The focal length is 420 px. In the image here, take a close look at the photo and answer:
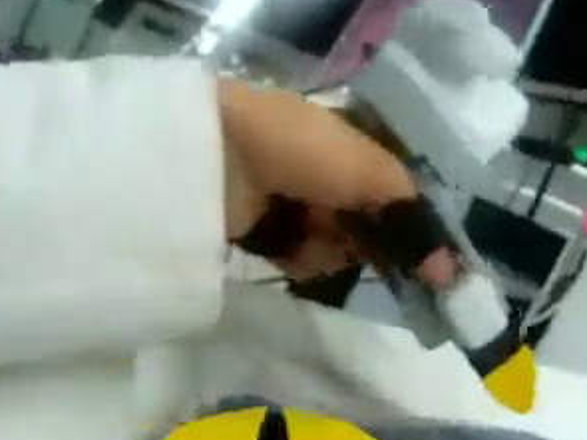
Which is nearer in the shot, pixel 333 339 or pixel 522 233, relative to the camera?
pixel 333 339

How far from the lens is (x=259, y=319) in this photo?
0.906ft

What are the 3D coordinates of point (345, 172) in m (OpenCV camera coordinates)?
(0.019, -0.018, 0.156)

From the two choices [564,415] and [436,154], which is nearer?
[436,154]

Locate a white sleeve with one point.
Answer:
[84, 210]

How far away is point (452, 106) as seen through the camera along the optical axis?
160 mm

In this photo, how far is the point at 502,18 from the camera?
1.028ft

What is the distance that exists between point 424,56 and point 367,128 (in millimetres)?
43

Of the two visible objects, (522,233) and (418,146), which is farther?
(522,233)

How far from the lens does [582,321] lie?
6.637 ft

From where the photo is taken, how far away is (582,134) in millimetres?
2960

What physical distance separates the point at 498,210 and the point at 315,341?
345.3 cm

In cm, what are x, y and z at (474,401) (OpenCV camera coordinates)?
(15.1, 14.8, 30.3)

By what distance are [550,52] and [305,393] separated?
388.5 cm

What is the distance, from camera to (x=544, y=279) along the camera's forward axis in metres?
2.30

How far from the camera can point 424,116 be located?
163 mm

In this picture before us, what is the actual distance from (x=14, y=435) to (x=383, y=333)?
316mm

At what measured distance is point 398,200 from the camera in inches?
6.19
